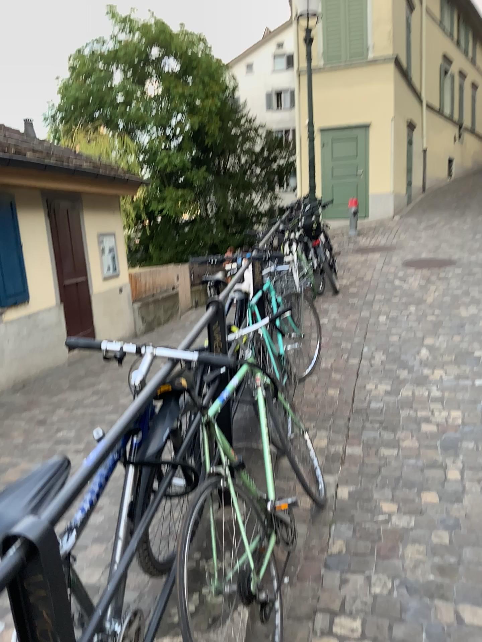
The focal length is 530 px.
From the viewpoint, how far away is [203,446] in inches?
83.3

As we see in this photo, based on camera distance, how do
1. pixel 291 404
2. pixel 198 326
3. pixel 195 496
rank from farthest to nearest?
pixel 291 404 → pixel 198 326 → pixel 195 496

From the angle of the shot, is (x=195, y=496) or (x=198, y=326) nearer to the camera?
(x=195, y=496)

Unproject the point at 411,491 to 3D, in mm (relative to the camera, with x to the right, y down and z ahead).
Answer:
(810, 823, 2547)

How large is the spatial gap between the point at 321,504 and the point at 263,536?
467 mm

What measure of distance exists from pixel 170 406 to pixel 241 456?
1151 mm

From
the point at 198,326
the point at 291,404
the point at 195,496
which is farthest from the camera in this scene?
the point at 291,404

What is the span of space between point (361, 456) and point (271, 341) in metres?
0.89

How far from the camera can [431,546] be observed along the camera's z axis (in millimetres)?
2184

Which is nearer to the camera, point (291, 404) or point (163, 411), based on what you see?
point (163, 411)

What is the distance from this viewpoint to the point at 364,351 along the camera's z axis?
175 inches

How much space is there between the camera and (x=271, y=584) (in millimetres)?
2049

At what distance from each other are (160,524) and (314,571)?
634 mm

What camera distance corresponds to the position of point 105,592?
4.14 feet

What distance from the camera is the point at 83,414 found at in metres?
4.94

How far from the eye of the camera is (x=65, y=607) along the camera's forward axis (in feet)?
3.02

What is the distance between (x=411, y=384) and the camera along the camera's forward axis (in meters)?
3.73

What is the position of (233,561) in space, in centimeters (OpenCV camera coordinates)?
(-3, 95, 208)

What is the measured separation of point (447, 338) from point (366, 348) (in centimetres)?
70

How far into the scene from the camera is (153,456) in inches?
66.2

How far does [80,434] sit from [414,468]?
2780mm

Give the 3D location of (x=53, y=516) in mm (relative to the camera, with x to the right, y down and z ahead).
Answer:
(-324, 338, 913)
